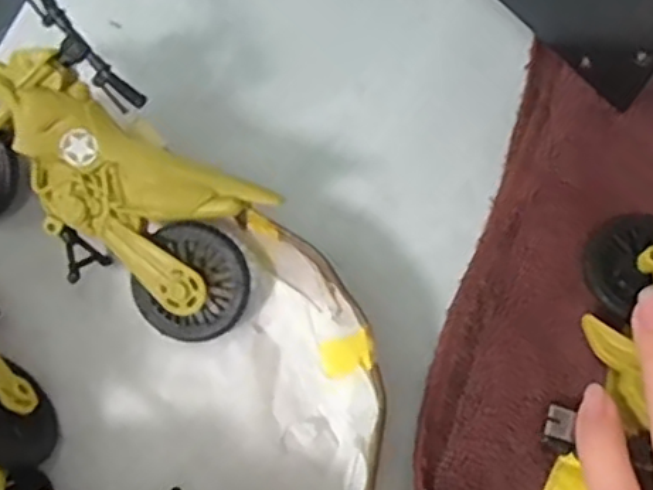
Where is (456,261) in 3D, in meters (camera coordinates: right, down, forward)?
(0.044, 0.006, 0.272)

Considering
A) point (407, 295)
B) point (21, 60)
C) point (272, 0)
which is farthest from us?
point (272, 0)

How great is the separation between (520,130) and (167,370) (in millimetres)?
148

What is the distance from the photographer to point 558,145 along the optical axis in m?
0.27

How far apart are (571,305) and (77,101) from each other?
0.17 metres

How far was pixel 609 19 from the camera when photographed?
0.27 metres

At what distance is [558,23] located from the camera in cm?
28.5

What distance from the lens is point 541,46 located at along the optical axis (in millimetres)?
297

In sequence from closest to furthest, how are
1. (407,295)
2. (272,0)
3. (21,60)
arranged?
(21,60) → (407,295) → (272,0)

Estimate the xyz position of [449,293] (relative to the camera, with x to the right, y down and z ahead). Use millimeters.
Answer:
(41, 16, 267)

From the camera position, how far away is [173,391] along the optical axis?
0.26m

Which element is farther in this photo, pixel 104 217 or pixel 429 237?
pixel 429 237

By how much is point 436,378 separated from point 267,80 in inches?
4.94

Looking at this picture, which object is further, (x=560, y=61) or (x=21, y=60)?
(x=560, y=61)

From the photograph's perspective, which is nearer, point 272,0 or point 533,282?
point 533,282

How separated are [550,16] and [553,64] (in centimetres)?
1.7

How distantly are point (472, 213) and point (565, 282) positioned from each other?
40 millimetres

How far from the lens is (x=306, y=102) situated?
0.966 feet

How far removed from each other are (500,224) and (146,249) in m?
0.12

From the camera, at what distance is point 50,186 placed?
0.823 feet

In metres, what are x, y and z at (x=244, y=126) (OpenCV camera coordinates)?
(-0.030, -0.043, 0.291)

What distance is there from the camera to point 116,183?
0.809 ft

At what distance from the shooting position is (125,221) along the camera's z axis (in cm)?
25.0
